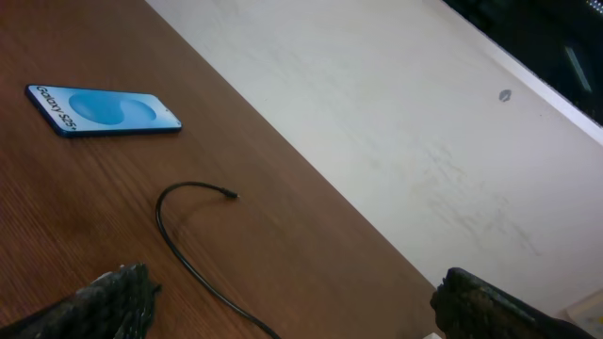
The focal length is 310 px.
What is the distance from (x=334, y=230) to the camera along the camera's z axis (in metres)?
0.522

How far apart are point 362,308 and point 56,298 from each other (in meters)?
0.339

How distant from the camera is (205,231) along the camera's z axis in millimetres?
333

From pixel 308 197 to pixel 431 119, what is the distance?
26.7 cm

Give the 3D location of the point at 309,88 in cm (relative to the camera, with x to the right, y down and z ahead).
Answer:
(2.2, -16.8, 63.9)

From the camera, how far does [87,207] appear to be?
0.867 ft

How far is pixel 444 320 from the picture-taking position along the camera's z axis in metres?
0.096

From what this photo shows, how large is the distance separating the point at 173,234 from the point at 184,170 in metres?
0.104

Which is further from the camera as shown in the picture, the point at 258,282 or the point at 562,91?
the point at 562,91

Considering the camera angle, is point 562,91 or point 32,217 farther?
point 562,91

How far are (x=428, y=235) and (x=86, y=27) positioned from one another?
0.706 m

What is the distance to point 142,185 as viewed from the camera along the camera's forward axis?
0.323 meters

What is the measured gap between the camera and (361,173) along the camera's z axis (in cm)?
62.9

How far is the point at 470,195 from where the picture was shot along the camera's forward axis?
557mm

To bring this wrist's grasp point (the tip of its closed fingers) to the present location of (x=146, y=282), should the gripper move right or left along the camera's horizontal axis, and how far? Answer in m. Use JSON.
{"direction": "left", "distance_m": 0.047}

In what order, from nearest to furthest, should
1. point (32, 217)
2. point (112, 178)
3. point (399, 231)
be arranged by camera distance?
point (32, 217)
point (112, 178)
point (399, 231)

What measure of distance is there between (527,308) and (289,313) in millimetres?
292

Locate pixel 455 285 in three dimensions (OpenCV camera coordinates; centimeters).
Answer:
(4.5, 3.4, 8.7)

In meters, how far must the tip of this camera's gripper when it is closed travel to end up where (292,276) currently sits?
0.291

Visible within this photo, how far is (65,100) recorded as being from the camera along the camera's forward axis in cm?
33.0

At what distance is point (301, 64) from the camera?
0.636 meters

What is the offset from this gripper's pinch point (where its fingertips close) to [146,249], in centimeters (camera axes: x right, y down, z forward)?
(-13.6, 3.8, 17.8)

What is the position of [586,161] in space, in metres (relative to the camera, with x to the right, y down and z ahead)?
(0.458, -0.011, 0.482)

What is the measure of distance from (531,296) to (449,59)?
1.483ft

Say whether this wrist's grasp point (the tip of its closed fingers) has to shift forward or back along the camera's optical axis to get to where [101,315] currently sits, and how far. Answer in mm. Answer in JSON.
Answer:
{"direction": "back", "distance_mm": 22}

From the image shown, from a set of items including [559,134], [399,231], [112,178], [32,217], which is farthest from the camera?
[399,231]
